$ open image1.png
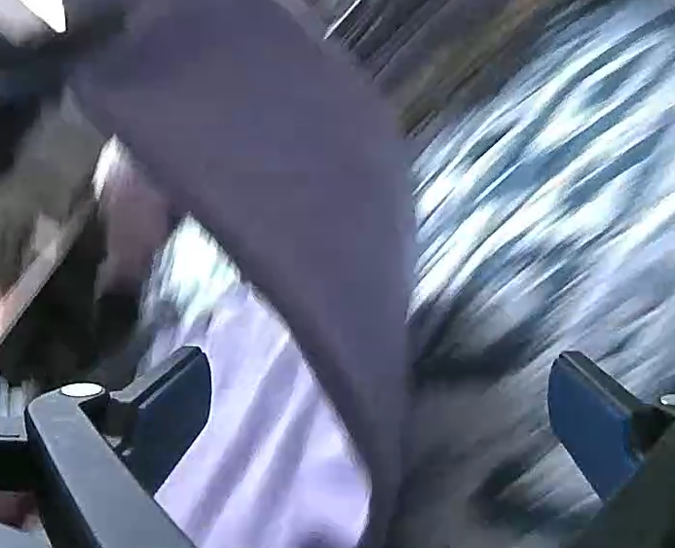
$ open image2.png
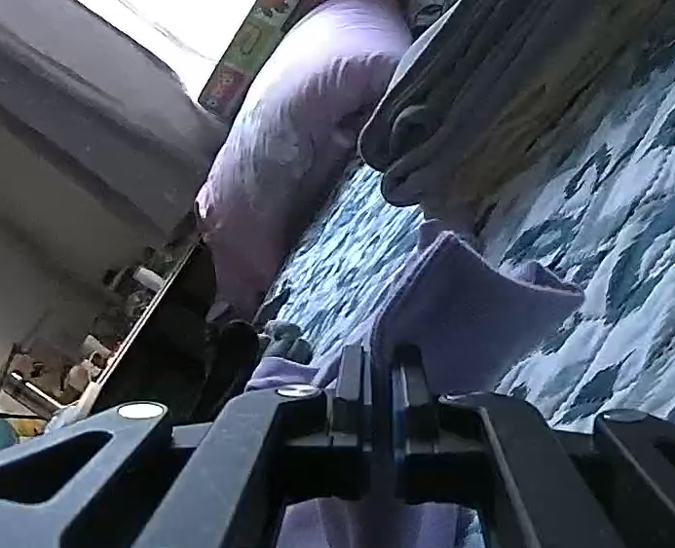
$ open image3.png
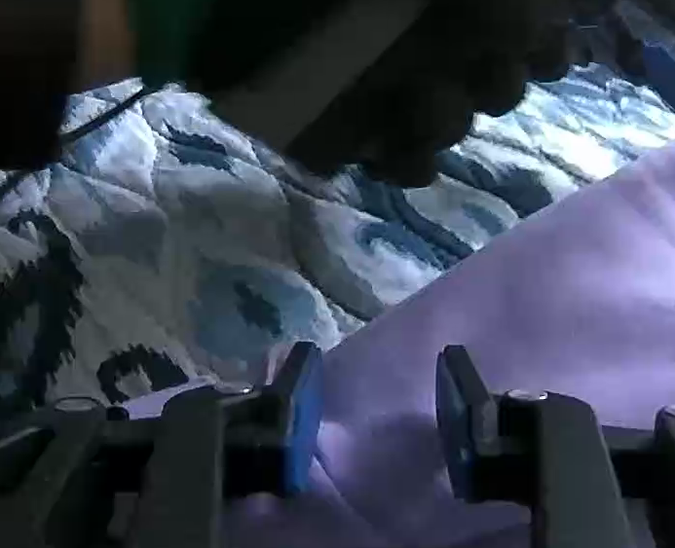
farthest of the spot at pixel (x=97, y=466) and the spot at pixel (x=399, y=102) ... The spot at pixel (x=399, y=102)
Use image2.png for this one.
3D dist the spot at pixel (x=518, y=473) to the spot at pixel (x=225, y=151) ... 63.0 inches
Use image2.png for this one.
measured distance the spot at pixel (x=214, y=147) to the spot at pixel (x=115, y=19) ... 19.3 inches
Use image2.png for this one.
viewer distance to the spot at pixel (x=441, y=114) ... 18.8 inches
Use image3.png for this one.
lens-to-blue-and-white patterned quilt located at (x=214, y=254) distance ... 8.7 inches
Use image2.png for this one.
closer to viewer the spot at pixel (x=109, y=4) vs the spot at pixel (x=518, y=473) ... The spot at pixel (x=518, y=473)
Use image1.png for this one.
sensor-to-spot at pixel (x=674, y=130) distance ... 8.8 inches
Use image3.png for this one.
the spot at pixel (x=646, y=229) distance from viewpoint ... 8.9 inches
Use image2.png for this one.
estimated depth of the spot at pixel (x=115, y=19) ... 77.9 inches
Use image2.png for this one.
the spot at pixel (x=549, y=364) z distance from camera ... 11.0 inches
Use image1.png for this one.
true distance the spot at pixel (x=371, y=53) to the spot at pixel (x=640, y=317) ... 14.6 inches
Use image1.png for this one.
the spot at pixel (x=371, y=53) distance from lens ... 20.1 inches
